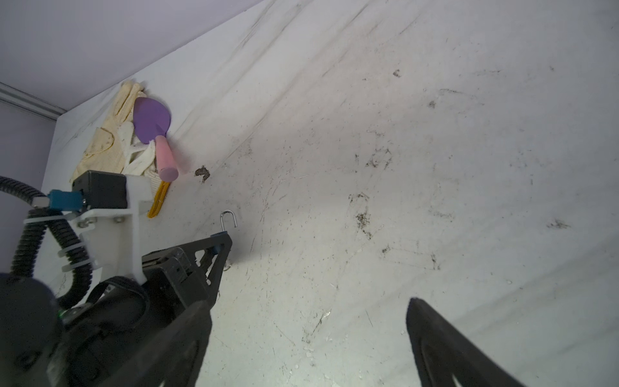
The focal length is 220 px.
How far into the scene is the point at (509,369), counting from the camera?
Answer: ~17.1 centimeters
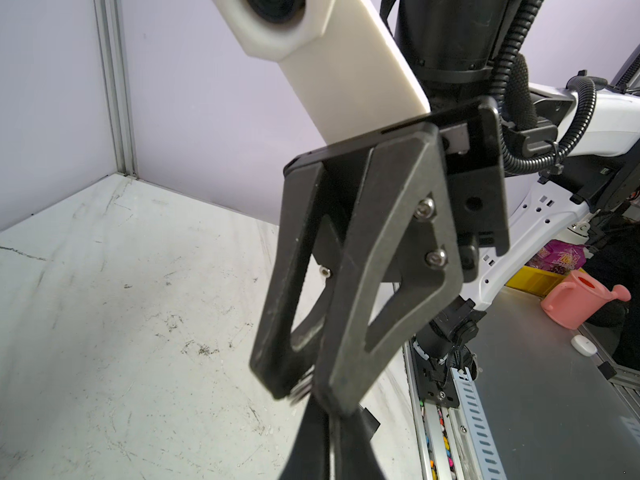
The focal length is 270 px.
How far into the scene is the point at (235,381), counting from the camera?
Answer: ~38.6 centimeters
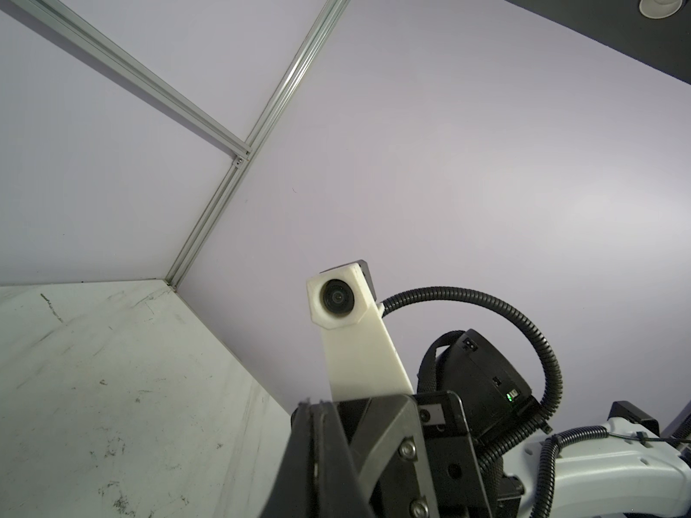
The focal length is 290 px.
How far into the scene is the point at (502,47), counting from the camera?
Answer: ~63.4 centimeters
